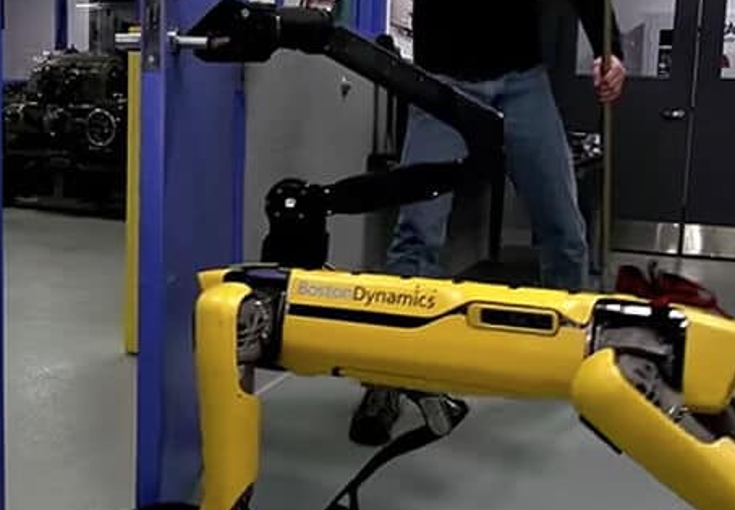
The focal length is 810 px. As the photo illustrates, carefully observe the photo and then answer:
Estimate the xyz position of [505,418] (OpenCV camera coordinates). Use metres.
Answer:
(0.35, 0.42, 2.11)

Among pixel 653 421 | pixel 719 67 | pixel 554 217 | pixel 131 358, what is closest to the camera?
pixel 653 421

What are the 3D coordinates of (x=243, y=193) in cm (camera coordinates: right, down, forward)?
(-31, -15, 198)

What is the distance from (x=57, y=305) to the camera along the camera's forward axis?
10.1ft

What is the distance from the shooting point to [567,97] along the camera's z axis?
16.7ft

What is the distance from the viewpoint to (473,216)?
12.3 ft

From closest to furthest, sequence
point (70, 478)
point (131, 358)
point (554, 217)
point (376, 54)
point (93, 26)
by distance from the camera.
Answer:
point (376, 54)
point (70, 478)
point (554, 217)
point (131, 358)
point (93, 26)

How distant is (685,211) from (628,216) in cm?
33

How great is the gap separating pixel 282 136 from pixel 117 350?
3.00 ft

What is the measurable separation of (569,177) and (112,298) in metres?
2.00

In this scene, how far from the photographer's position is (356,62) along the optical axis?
129 centimetres

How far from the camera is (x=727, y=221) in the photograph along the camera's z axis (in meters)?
4.88

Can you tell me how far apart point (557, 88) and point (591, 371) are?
4.40 metres

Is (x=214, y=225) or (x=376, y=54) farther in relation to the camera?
(x=214, y=225)

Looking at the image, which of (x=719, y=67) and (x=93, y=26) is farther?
(x=93, y=26)

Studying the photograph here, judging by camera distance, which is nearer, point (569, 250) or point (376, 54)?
point (376, 54)

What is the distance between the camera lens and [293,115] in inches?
88.2

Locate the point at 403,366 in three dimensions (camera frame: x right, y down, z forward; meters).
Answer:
(0.05, 0.14, 1.06)

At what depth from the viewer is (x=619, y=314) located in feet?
3.25

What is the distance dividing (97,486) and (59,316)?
4.67 feet

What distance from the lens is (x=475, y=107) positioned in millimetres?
1420

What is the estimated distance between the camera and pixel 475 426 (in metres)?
2.04

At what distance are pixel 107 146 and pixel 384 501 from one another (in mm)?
4254
